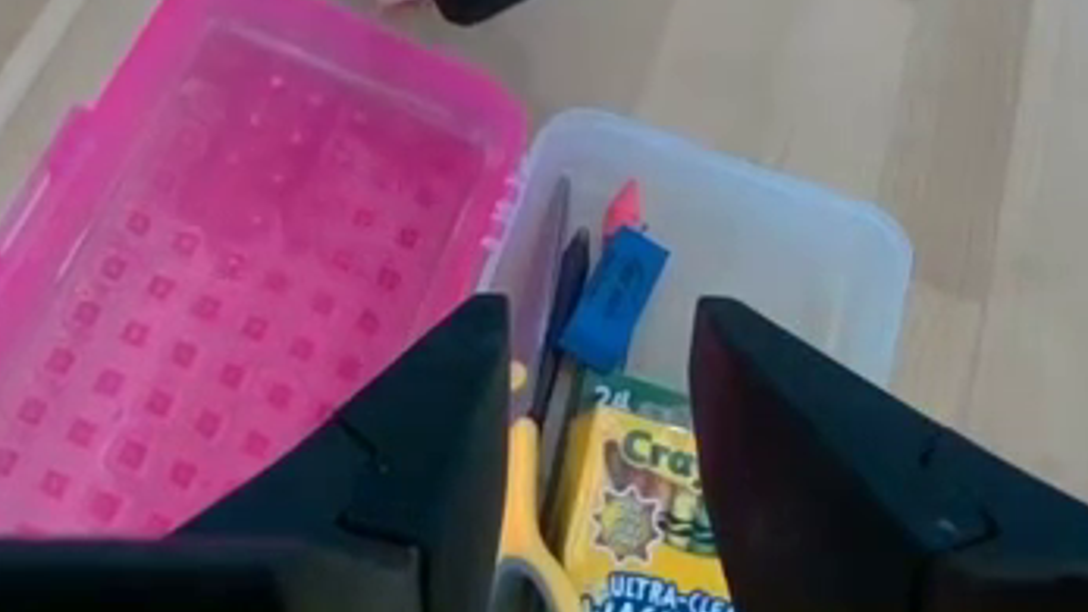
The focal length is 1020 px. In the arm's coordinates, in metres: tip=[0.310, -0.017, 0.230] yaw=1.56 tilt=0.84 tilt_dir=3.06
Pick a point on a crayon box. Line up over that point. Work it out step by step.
Crayon box: pixel (660, 572)
Going straight down, the gripper lands at: (488, 582)
Offset right in the image ≈ 0.046 m
Offset up in the image ≈ -0.001 m
Image right, in the arm's axes = (cos(yaw), sin(yaw)) = (cos(1.56), sin(1.56)) = (0.011, 1.000)
Image up, in the arm's axes = (-sin(yaw), cos(yaw)) = (-1.000, 0.011)
Move = offset right × image right + offset up × image up = 0.046 × (0.011, 1.000) + (-0.001) × (-1.000, 0.011) = (0.002, 0.046) m
Goal = tip + move = (0.310, -0.017) + (0.002, 0.046) = (0.312, 0.029) m
Distance to move = √(0.002² + 0.046²) = 0.046 m
Lined up before moving (within 0.02 m)? 0.046 ≥ 0.02, so no
